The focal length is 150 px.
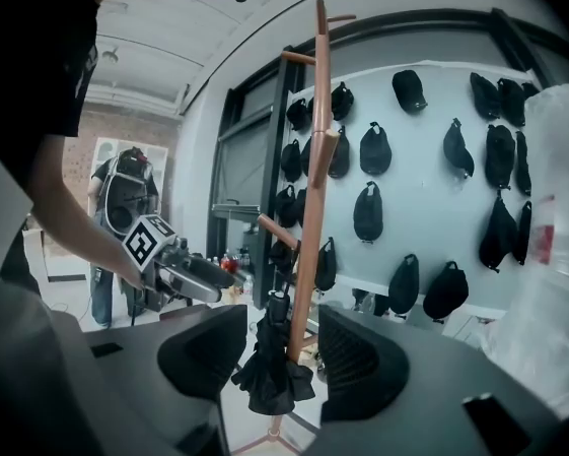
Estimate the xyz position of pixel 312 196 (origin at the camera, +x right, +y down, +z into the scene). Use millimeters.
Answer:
(46, -51, 244)

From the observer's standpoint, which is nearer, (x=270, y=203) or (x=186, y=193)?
(x=270, y=203)

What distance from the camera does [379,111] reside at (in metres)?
0.61

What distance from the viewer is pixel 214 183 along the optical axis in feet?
5.02

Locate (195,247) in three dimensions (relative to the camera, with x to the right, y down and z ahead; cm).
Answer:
(-96.8, 20.7, 152.0)

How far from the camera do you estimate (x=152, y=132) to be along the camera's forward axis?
64.86 inches

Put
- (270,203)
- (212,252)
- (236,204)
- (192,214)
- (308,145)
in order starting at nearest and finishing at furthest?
(308,145) < (270,203) < (236,204) < (192,214) < (212,252)

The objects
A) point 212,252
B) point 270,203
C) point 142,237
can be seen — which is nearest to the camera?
point 142,237

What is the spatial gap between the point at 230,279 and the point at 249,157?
115.0 cm

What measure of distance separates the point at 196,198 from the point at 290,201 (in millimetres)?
1119

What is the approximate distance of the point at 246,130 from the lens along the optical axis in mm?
1230

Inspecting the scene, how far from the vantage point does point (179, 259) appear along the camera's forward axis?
24.0cm

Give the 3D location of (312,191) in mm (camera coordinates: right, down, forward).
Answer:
(46, -59, 243)

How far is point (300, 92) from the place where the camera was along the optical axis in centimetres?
92.6

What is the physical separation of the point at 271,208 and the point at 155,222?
78.6 centimetres

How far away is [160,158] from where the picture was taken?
169.4cm

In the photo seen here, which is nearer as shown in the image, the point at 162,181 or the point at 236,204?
the point at 236,204

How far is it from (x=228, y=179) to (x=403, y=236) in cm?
142.6

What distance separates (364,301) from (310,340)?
74.5 centimetres

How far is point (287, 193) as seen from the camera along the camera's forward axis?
0.95 m

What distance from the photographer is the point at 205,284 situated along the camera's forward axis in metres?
0.21

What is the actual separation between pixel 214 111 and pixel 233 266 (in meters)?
1.75

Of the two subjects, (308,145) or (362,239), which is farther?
(308,145)
